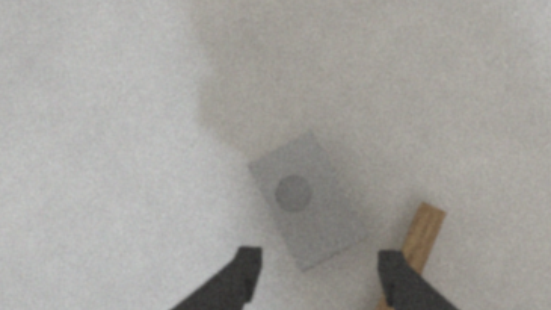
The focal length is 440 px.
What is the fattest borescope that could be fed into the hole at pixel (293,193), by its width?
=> 2.0cm.
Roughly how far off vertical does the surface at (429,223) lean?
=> 90 degrees.
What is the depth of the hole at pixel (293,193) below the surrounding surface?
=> 0.6cm.
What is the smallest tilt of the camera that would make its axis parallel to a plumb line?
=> 18 degrees.
